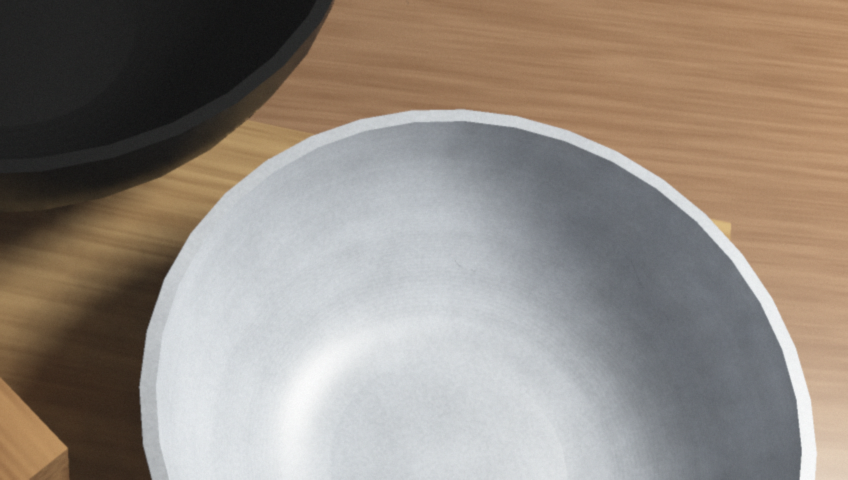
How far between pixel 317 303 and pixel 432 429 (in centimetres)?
3.8

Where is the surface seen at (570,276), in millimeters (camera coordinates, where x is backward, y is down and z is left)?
(-351, 8, -34)

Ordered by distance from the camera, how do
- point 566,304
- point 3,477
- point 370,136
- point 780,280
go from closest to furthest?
point 3,477 → point 370,136 → point 566,304 → point 780,280

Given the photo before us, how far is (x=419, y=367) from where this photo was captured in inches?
13.59

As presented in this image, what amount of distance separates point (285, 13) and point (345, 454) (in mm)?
103

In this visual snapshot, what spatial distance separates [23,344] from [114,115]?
2.38 inches

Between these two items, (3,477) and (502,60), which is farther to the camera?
(502,60)

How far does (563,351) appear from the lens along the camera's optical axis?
1.152 feet

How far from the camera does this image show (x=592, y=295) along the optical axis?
1.148ft

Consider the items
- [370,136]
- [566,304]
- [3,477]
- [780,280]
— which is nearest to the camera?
[3,477]

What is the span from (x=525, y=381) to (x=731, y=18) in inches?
5.22

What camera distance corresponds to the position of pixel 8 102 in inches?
14.19

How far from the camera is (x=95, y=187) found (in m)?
0.304

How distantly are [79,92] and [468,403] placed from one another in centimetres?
11.9

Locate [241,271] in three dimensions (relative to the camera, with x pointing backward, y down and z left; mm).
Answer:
(-325, 7, 39)

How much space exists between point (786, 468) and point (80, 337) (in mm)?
154

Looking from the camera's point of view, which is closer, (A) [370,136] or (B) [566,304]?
(A) [370,136]

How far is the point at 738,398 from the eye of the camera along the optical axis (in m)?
0.329

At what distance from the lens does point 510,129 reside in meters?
0.335

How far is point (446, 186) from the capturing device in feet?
1.133

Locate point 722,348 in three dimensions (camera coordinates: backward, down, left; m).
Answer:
(-0.334, 0.024, -0.065)

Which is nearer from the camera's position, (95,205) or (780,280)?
(95,205)

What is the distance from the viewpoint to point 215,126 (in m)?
0.309
